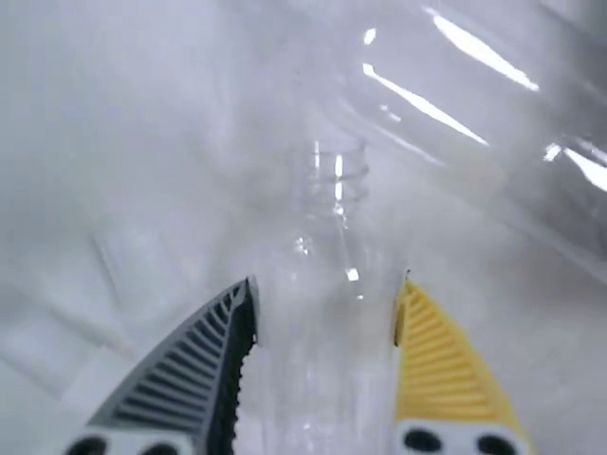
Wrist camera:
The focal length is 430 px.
> Which is closest to the camera between pixel x=33, y=399 and pixel x=438, y=239?
[A] pixel x=33, y=399
[B] pixel x=438, y=239
[B]
> Which is closest to the camera between pixel x=497, y=262 and pixel x=185, y=43?
[A] pixel x=185, y=43
[B] pixel x=497, y=262
[A]
> What is the depth value of pixel x=194, y=107?
[A] 6.0 cm
[B] 10.8 cm
[C] 3.3 cm
[B]
> how far is it pixel x=438, y=239 to pixel x=497, y=262
Give it in cm.
1.9 cm
> Report the point-to-point distance between pixel x=185, y=43 and pixel x=570, y=100.
[A] 20.5 cm
[B] 9.8 cm
[B]
> For the log: distance between pixel x=194, y=107 and pixel x=33, y=399?
[A] 12.2 cm
[B] 23.0 cm
[A]
